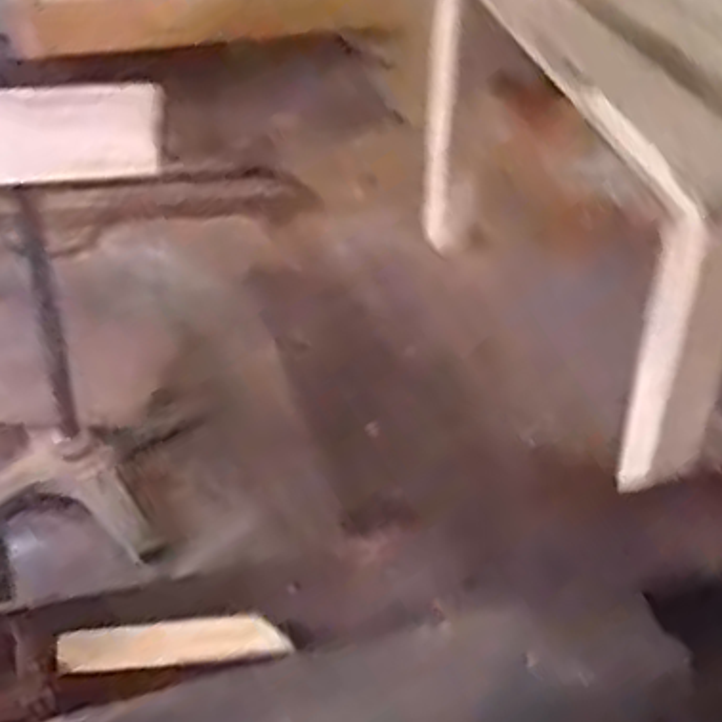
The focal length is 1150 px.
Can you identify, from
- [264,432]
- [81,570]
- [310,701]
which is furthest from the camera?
[264,432]

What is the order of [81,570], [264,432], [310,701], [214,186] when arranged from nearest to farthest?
[310,701] → [81,570] → [264,432] → [214,186]

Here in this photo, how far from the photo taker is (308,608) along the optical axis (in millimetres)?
1569

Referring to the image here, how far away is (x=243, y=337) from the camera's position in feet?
7.29

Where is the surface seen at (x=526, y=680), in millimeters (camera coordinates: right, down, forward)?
(212, 411, 1463)

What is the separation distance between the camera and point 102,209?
8.541 feet

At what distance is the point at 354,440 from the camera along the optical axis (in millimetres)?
2195

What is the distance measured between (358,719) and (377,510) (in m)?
0.75

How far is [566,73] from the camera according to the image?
1979 mm

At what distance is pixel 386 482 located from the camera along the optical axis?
217.9cm

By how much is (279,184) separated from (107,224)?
0.50m

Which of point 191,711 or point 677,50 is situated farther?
point 677,50

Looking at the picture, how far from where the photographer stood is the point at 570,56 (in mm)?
1967

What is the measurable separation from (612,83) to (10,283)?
53.97 inches

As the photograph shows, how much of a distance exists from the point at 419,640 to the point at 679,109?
3.542ft

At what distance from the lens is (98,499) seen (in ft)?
6.93

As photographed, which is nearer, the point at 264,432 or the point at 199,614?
the point at 199,614

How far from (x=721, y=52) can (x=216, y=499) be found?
1.24 metres

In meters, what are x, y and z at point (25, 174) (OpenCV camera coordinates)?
(-0.359, -0.200, 1.262)

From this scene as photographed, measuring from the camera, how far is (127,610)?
1.59 meters

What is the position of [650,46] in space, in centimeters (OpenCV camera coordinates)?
(51.2, -55.6, 200.4)

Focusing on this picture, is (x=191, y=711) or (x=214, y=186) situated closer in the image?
(x=191, y=711)

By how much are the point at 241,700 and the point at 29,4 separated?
74.63 inches
